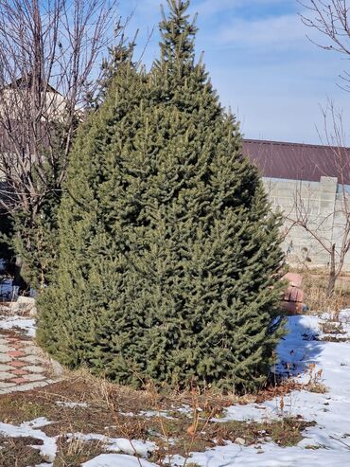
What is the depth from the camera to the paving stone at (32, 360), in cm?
573.8
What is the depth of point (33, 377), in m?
5.131
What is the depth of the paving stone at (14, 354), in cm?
591.4
